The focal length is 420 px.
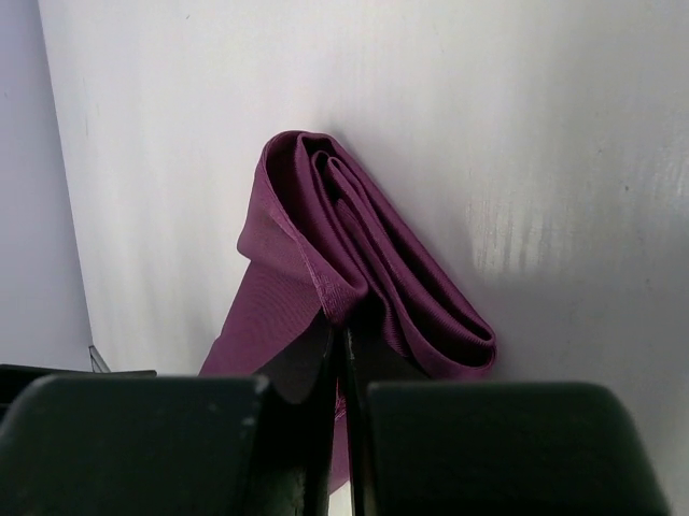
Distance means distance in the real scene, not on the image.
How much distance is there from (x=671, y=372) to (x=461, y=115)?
2.97 inches

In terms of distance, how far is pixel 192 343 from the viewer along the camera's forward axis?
0.302m

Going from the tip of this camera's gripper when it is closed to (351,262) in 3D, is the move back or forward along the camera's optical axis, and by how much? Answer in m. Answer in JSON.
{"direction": "back", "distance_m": 0.024}

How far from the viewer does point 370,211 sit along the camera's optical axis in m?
0.131

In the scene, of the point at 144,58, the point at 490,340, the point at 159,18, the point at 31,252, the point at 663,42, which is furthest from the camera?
the point at 31,252

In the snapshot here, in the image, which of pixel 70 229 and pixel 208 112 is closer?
pixel 208 112

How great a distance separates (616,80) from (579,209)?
2.7cm

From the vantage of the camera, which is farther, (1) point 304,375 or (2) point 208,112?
(2) point 208,112

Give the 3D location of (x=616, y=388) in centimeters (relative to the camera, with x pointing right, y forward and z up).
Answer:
(6.0, 9.3, -2.9)

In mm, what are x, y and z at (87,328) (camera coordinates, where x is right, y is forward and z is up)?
(-428, 692, -118)

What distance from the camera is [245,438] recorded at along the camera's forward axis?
31 mm

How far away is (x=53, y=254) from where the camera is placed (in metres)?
0.645

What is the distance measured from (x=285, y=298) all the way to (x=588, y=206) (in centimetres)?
10.5

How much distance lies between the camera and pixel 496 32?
3.97 inches

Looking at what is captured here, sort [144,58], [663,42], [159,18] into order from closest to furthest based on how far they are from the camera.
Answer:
[663,42] → [159,18] → [144,58]

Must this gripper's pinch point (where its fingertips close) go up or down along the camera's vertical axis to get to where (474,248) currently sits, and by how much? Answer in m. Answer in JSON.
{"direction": "up", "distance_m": 0.020}

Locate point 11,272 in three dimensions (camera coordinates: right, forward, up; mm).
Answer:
(-494, 615, -22)

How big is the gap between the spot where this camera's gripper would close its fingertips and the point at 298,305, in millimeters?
15

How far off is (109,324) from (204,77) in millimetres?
429

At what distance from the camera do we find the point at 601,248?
0.091 m

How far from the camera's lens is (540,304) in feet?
0.338

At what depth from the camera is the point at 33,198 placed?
619 millimetres

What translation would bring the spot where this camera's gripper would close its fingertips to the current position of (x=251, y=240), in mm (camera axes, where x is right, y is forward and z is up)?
(-32, 7, 24)

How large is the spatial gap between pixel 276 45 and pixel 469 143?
101 mm

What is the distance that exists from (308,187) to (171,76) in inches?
6.93

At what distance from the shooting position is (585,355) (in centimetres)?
9.6
